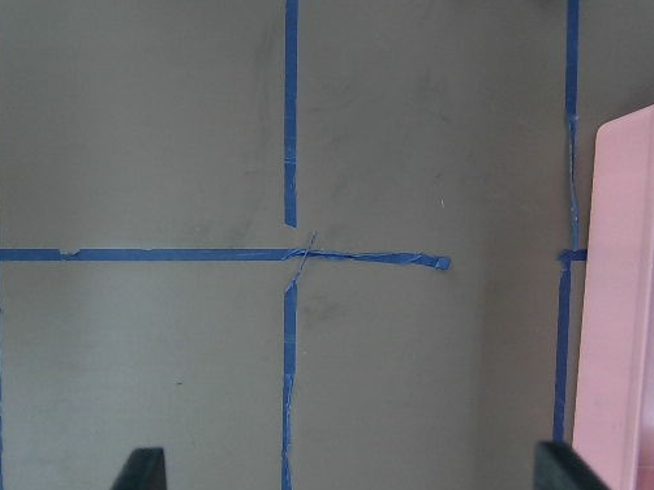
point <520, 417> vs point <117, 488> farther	point <520, 417>
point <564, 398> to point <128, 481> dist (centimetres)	49
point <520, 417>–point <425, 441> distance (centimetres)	9
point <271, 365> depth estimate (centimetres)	51
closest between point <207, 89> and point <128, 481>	point <128, 481>
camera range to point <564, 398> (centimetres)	54
